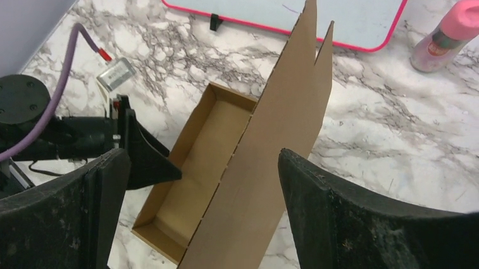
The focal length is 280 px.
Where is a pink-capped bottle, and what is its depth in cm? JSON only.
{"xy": [440, 45], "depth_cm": 35.8}
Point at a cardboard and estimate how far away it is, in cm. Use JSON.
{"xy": [194, 210], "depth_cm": 45.1}
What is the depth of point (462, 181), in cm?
37.1
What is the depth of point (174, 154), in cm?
45.0
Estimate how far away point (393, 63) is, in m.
0.436
